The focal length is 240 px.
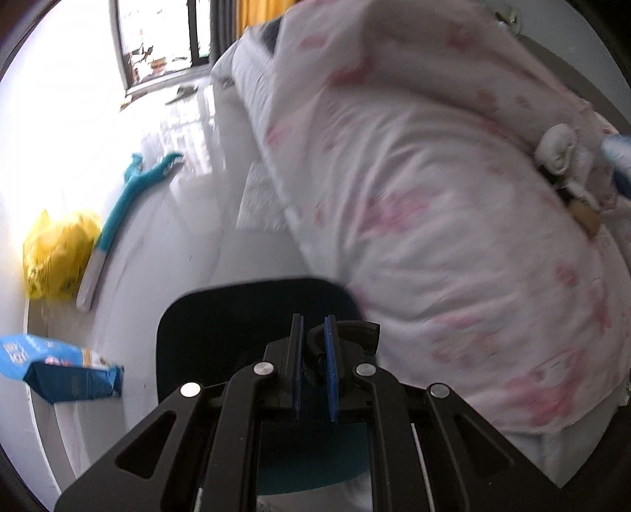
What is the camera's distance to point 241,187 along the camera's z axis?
2.289 ft

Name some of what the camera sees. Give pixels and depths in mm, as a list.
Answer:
- black bag [245, 315]: 273 mm

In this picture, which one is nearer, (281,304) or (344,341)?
(344,341)

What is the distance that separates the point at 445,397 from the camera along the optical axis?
0.198 feet

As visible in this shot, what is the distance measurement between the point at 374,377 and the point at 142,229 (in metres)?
0.755

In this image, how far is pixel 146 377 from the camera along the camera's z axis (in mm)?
402

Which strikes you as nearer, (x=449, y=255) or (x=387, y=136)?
(x=449, y=255)

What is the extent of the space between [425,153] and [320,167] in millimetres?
117

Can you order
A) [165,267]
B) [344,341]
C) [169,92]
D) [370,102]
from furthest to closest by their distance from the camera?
[169,92], [165,267], [370,102], [344,341]

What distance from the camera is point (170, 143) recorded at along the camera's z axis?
0.813 meters

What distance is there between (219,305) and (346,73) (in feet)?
0.951

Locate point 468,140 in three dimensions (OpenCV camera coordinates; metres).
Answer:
(0.127, -0.100, 0.152)

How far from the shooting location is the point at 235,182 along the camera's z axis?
0.709 m

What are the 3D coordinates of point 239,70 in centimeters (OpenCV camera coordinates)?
(-25.2, -64.6, 60.6)

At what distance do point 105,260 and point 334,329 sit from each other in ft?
2.472

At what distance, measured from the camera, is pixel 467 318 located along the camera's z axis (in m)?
0.122

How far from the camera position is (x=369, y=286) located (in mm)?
207

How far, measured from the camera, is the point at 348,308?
252 mm
